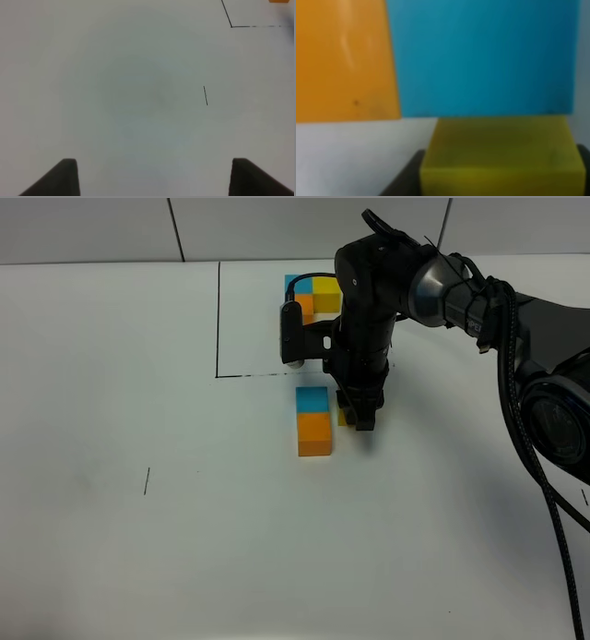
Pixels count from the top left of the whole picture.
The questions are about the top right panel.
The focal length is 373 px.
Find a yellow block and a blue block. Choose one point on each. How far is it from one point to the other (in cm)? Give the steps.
Yellow block: pixel (501, 169), depth ≈ 9.7 cm
Blue block: pixel (483, 22), depth ≈ 8.1 cm
Difference across the image ≈ 3.6 cm
Depth difference = 9.7 − 8.1 = 1.6 cm
Total distance = √(difference across the image² + depth difference²) = √(3.6² + 1.6²) = 3.9 cm
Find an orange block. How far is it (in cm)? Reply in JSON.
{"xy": [339, 28], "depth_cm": 8.3}
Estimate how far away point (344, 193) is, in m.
0.091
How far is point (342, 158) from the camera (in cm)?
15.0
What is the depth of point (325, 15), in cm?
8.2
